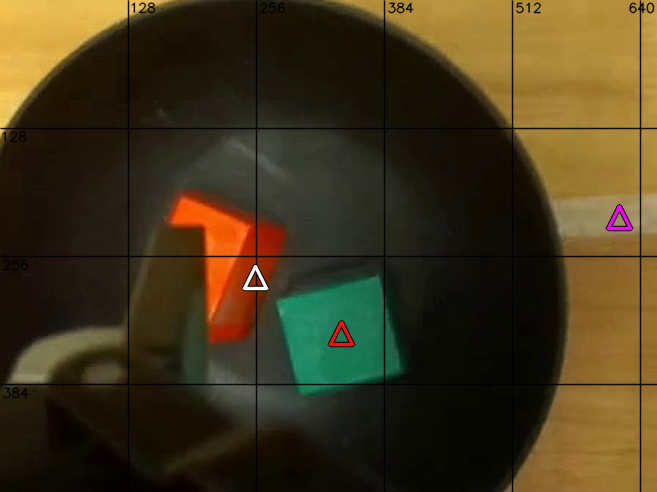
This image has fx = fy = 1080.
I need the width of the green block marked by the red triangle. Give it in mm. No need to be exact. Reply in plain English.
In reality, the green block marked by the red triangle is 34 mm wide.
